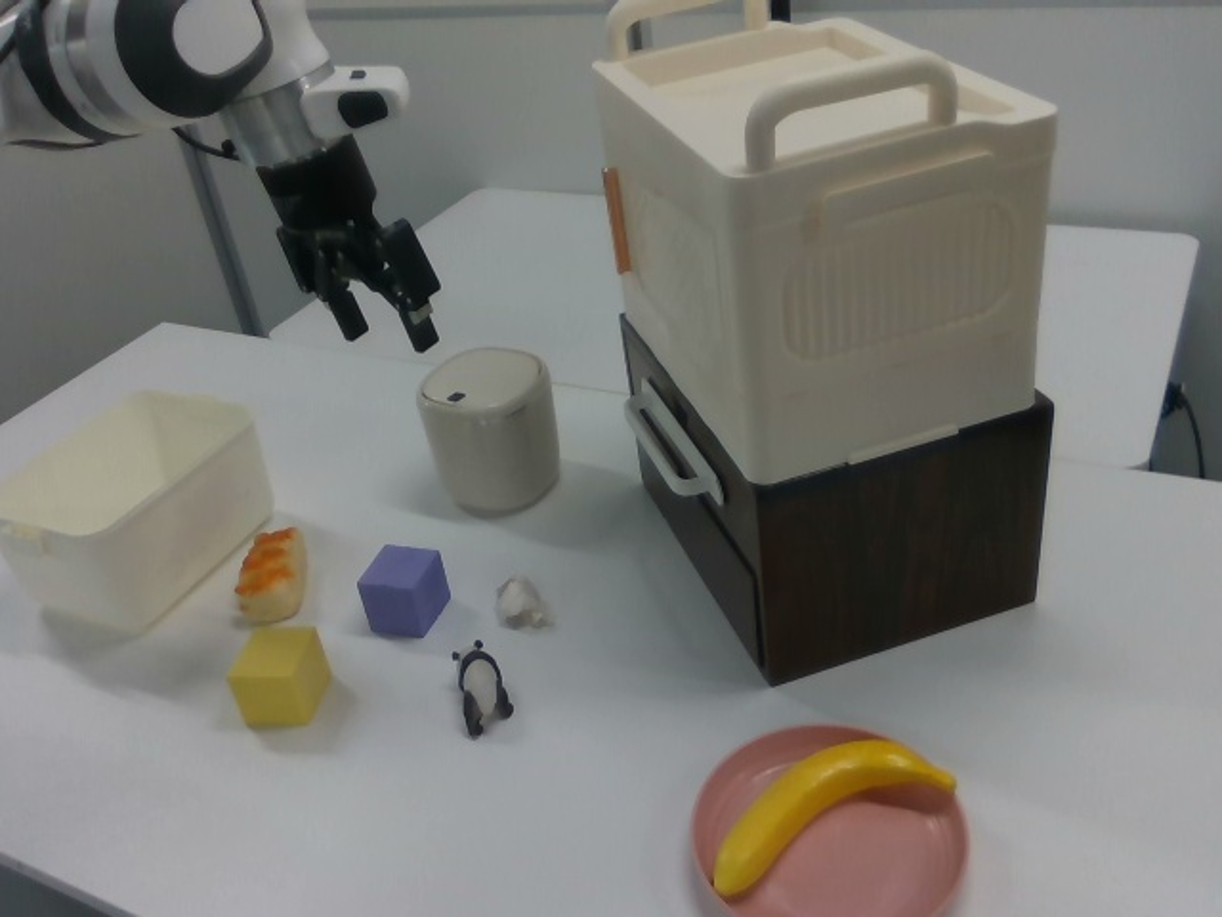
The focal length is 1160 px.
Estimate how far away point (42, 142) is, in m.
0.766
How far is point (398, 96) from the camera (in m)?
0.808
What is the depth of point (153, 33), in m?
0.684
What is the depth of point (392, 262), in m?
0.844
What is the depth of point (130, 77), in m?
0.690
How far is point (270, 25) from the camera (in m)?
0.769
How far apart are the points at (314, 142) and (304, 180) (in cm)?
3.0
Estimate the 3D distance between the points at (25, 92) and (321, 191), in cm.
19.4
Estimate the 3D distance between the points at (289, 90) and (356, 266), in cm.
13.6
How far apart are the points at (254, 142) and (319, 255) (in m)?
0.106
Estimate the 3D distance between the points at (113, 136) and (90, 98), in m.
0.046
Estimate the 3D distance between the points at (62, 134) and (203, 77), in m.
0.121
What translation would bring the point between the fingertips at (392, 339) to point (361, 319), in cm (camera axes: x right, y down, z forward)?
-3.1, -1.9, 2.7
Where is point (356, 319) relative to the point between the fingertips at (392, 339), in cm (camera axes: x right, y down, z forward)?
-3.4, -1.8, 2.3
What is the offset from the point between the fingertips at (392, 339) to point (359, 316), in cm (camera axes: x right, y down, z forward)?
-3.2, -2.2, 2.6
